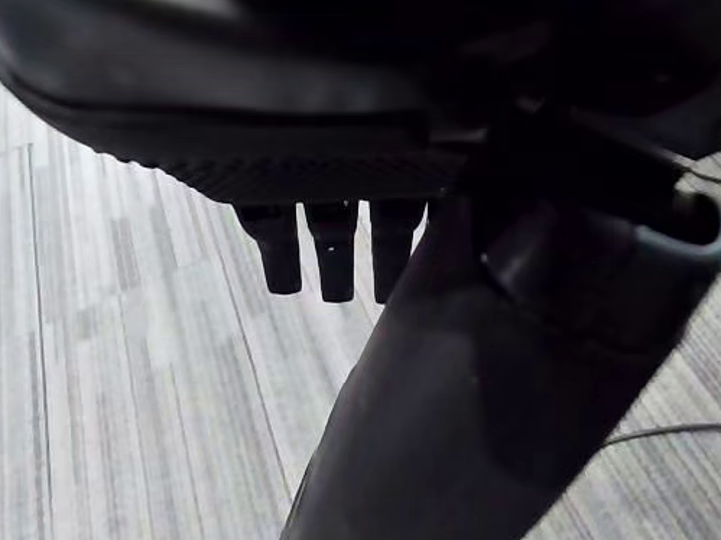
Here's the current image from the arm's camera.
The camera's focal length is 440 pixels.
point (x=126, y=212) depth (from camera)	0.822 m
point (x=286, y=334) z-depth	0.638 m
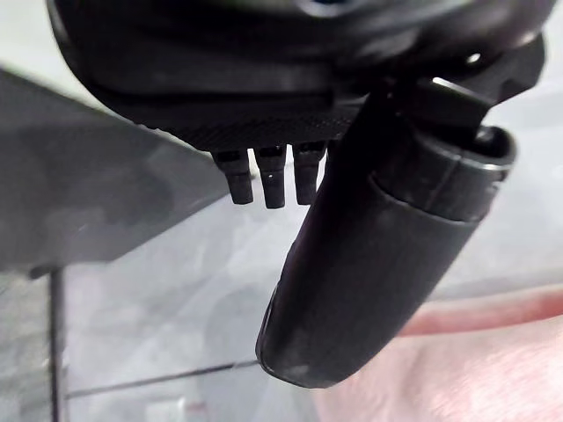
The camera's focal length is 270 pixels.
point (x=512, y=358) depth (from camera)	0.159 m
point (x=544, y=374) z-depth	0.148 m
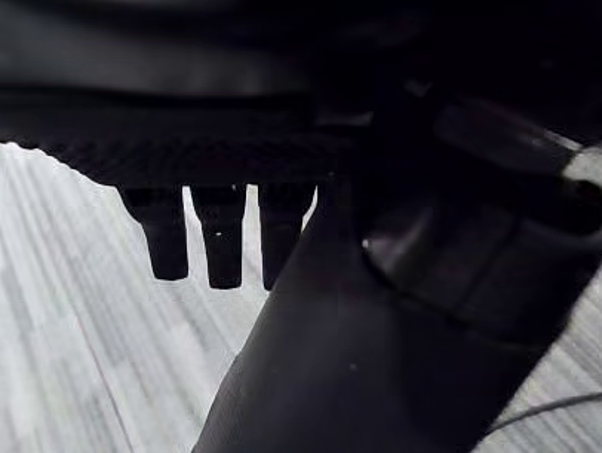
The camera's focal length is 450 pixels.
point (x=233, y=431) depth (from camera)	0.077 m
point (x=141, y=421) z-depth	0.565 m
